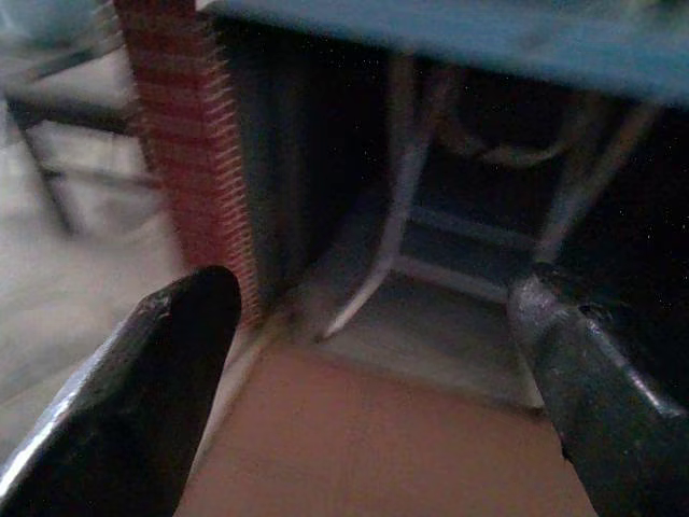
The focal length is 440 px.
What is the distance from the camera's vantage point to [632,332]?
0.07m

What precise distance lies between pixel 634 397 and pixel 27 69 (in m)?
1.29

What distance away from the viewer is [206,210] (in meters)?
0.76

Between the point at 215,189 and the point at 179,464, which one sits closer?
the point at 179,464

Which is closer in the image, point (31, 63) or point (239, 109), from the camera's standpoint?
point (239, 109)

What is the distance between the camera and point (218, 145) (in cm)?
66.8

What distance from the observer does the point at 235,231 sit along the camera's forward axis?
78.3 cm

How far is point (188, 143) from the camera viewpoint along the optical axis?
2.239ft

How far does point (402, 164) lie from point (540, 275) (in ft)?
2.80

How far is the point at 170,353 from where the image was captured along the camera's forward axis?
6.8cm

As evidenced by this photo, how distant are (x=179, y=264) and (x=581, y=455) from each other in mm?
890

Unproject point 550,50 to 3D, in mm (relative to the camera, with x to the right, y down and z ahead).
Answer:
(187, -192, 404)

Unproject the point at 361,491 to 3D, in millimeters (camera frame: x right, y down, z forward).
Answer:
(21, 405, 754)

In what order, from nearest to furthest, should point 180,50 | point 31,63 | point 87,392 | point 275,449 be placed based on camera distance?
point 87,392 < point 180,50 < point 275,449 < point 31,63

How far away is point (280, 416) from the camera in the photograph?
0.83 meters

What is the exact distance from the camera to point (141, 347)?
0.06m

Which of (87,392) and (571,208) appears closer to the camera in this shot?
(87,392)

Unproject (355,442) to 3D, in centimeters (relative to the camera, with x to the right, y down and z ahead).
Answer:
(1.3, 34.1, 80.9)

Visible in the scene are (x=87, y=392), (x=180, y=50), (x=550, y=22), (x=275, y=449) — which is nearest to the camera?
(x=87, y=392)

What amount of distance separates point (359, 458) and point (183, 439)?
2.604ft

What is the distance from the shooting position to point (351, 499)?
745 mm

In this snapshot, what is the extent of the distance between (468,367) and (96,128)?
0.92m

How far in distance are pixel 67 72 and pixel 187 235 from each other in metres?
0.54
